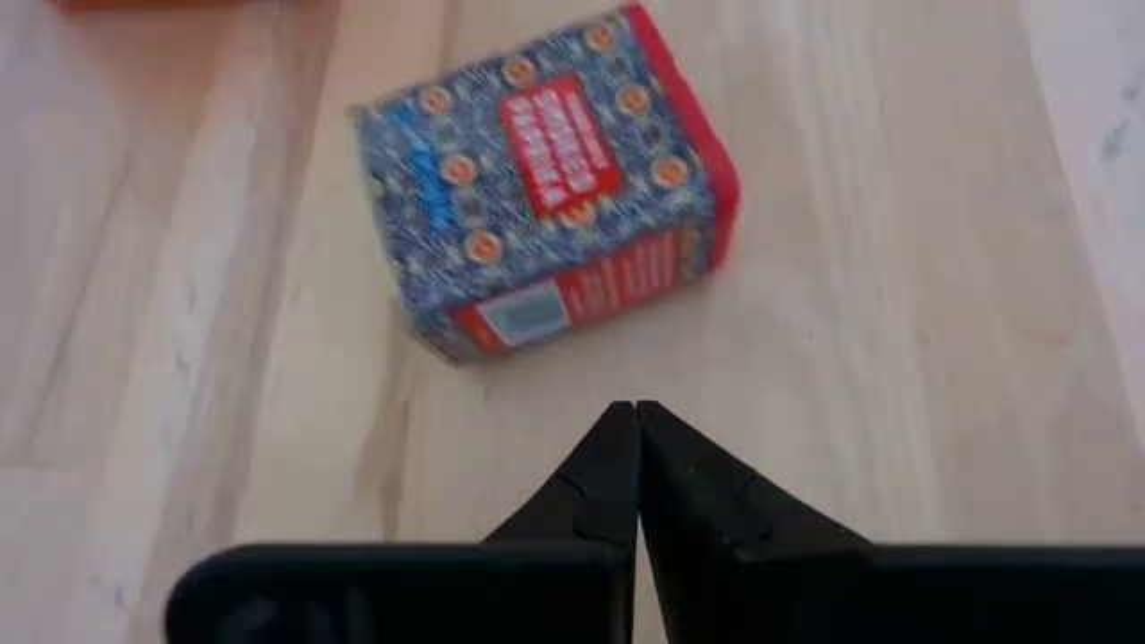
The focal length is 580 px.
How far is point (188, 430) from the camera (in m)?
0.171
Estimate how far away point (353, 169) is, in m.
0.194
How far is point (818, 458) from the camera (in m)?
0.147
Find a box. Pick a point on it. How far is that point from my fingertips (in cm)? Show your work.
Where the fingertips would meet: pixel (631, 423), depth ≈ 10.9 cm
Box: pixel (546, 179), depth ≈ 13.4 cm
Ahead = object depth − fingertip depth = 13.4 − 10.9 = 2.5 cm
Right of the fingertips ≈ -1.7 cm
Down from the fingertips ≈ -5.2 cm
Total distance = √(ahead² + right² + down²) = √(2.5² + (-1.7)² + (-5.2)²) = 6.0 cm
